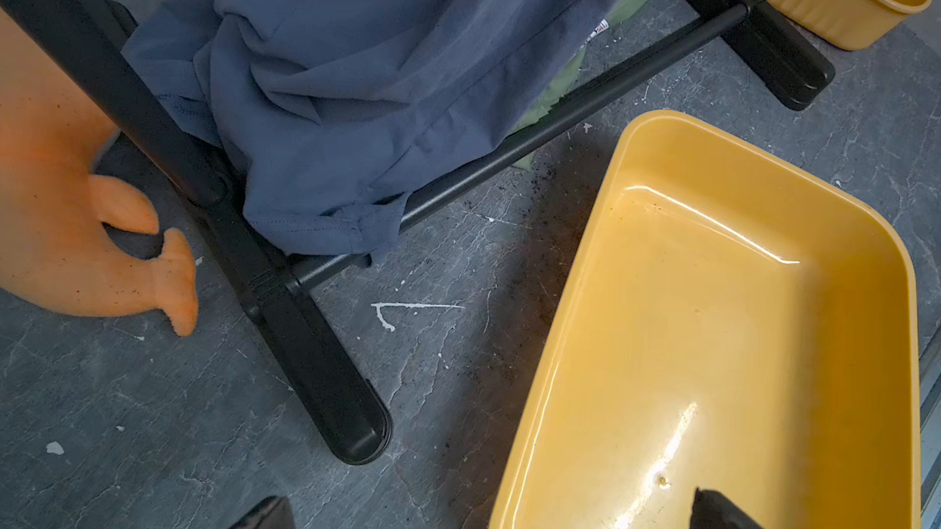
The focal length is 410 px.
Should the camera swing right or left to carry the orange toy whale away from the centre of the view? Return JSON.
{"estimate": "right"}
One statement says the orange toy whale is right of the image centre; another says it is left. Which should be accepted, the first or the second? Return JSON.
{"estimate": "the second"}
